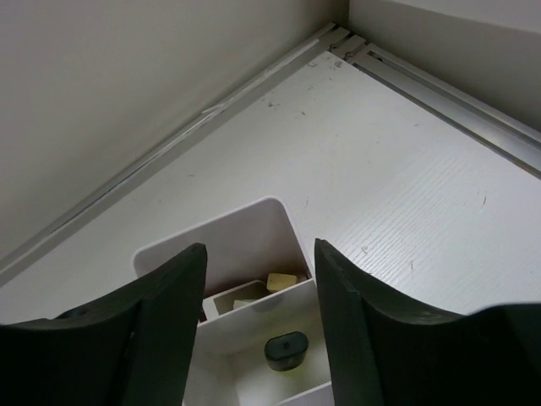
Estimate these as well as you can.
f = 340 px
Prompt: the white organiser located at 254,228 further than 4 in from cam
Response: Yes

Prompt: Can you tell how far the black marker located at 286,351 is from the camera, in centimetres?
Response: About 21.4 cm

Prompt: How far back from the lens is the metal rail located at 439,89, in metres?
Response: About 0.383 m

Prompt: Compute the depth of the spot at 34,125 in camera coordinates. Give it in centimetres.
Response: About 31.6 cm

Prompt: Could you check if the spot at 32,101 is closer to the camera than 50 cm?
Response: Yes

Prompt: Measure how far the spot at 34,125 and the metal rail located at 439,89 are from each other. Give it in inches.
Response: About 17.0 in

